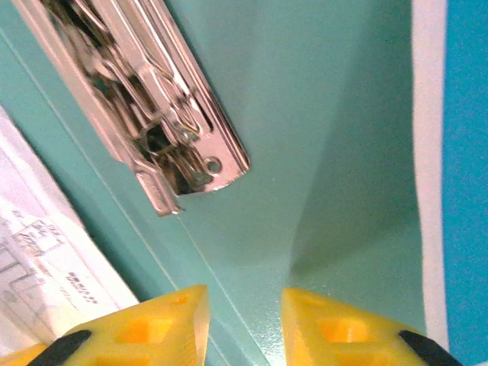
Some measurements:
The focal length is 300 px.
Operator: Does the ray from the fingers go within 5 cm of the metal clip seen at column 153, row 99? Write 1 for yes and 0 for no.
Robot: 0
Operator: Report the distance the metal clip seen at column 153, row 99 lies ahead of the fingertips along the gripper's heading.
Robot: 0.9 cm.
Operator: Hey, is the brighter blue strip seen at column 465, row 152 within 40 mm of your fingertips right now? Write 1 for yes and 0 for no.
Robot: 0
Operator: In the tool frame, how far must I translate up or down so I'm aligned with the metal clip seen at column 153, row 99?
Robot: Up: 6.0 cm.
